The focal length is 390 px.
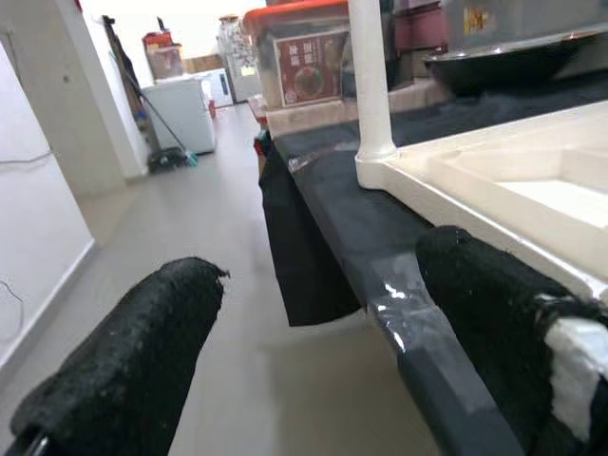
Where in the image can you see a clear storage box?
(306, 67)

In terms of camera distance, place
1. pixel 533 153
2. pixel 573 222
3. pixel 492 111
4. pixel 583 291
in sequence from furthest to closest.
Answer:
1. pixel 492 111
2. pixel 533 153
3. pixel 573 222
4. pixel 583 291

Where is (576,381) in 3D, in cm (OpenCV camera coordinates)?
(3.9, 2.2, 5.8)

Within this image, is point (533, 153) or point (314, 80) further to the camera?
point (314, 80)

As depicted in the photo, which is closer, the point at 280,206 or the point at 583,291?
the point at 583,291

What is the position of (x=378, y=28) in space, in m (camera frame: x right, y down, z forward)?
(0.070, -0.207, 0.401)

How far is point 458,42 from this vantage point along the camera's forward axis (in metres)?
1.016

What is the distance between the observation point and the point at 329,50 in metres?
1.160

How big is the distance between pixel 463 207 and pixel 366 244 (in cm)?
8.6

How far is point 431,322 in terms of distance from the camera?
24.3cm

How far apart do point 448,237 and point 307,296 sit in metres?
0.936

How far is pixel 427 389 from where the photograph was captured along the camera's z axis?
20.0 cm

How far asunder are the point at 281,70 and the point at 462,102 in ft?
1.872

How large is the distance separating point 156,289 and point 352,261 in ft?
0.832

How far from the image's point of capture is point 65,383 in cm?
5.7

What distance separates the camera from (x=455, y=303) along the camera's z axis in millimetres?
89

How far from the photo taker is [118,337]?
65mm

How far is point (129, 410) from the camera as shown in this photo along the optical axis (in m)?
0.062
